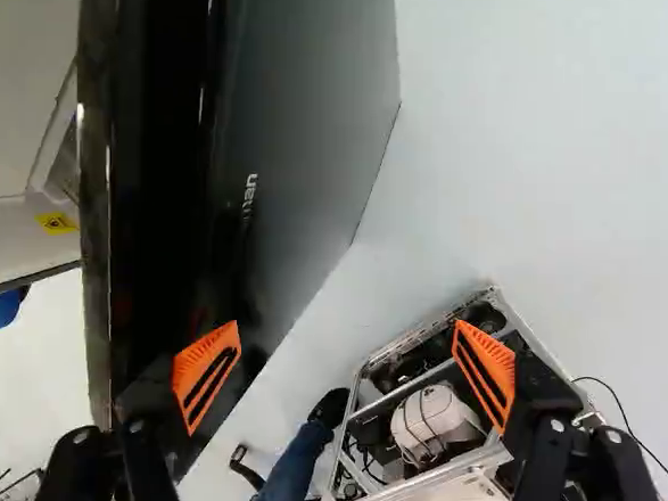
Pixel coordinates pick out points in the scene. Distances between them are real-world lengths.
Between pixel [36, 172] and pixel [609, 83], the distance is 110.8cm.
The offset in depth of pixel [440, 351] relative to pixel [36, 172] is 55.6cm.
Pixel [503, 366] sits 12.4cm from the camera.
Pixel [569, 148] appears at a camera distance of 71.1cm.
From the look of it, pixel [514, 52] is 69.0cm from the camera.
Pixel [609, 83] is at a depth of 65.5cm.
